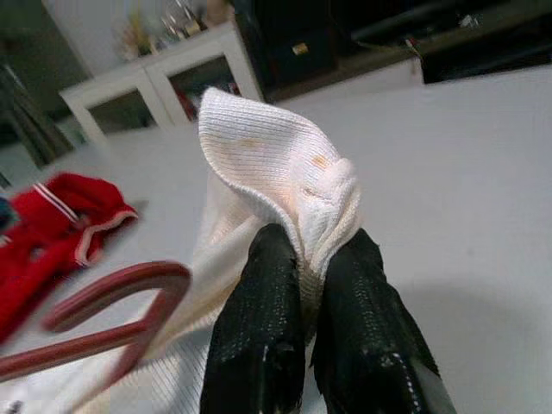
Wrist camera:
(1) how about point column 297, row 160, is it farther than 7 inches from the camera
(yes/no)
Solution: No.
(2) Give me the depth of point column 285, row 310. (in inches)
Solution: 2.4 inches.
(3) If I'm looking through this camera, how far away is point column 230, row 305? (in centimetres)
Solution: 6.6 centimetres.
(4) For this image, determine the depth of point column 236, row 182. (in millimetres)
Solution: 98 millimetres.
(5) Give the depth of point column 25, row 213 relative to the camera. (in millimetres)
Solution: 403 millimetres.
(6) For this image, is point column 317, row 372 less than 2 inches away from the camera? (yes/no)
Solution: No.
